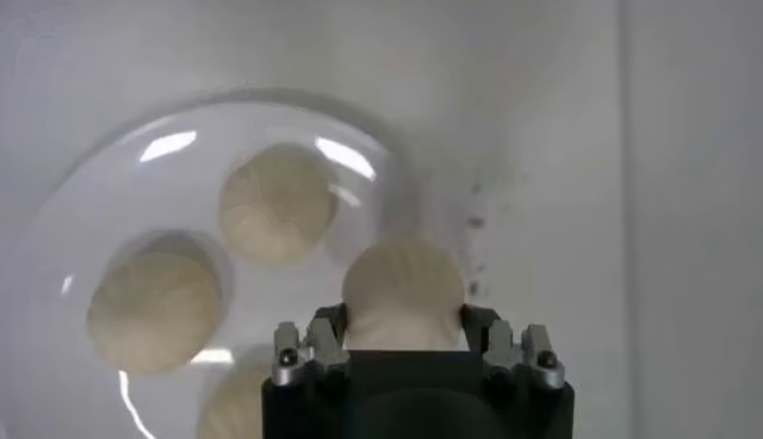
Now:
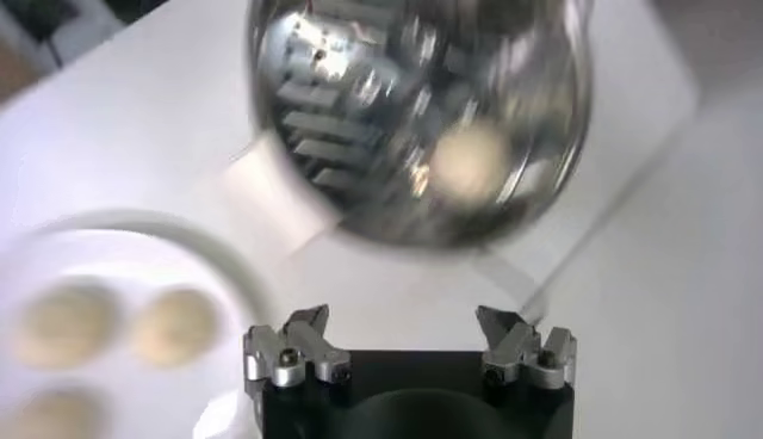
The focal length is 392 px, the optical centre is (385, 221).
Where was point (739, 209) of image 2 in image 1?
out of view
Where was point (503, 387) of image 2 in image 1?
on the gripper
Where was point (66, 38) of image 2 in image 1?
out of view
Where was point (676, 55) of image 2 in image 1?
out of view
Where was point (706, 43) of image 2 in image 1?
out of view
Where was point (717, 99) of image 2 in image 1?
out of view
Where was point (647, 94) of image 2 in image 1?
out of view
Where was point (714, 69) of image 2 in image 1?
out of view
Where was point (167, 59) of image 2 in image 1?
out of view
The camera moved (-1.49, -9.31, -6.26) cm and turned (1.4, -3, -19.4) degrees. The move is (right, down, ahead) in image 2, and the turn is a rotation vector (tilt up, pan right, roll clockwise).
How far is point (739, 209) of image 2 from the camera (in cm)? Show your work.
Match in image 1: out of view, so can't triangulate
Depth by eye ~ 42.7 cm
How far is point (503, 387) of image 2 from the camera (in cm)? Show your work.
Match in image 1: it moves with the camera, so can't triangulate
Depth by eye ~ 14.5 cm
